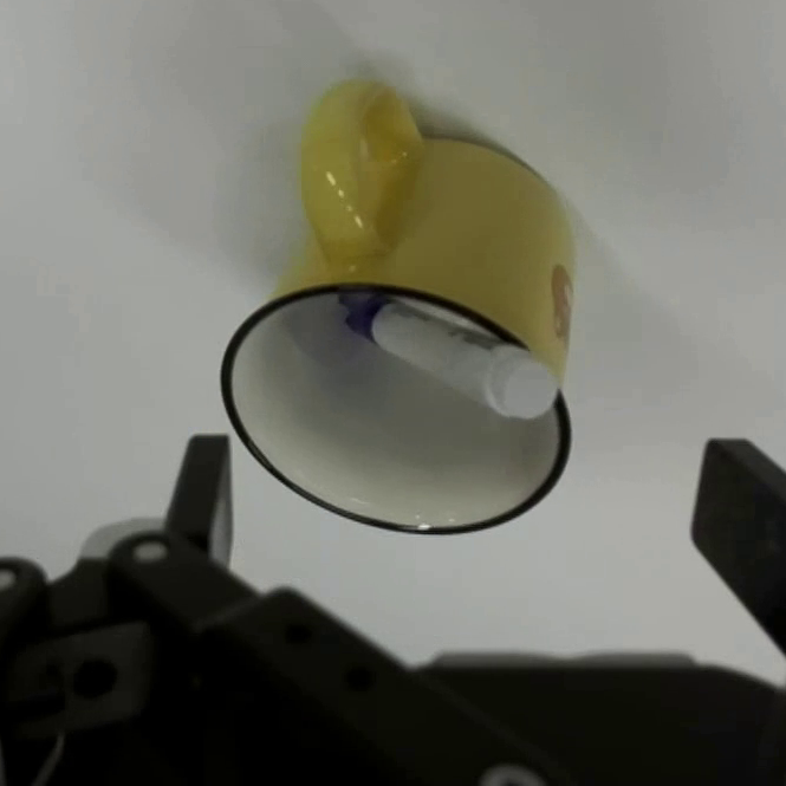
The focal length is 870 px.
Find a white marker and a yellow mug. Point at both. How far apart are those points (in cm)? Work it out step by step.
White marker: pixel (487, 368), depth ≈ 19.1 cm
Yellow mug: pixel (440, 222), depth ≈ 22.7 cm
Offset in the image plane ≈ 3.8 cm
Depth offset = 22.7 - 19.1 = 3.6 cm
Straight-line distance = √(offset in the image plane² + depth offset²) = √(3.8² + 3.6²) = 5.2 cm
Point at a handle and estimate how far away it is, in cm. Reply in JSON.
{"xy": [362, 140], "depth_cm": 21.8}
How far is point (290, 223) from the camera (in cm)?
30.9
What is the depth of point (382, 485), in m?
0.268
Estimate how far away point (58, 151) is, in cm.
31.7
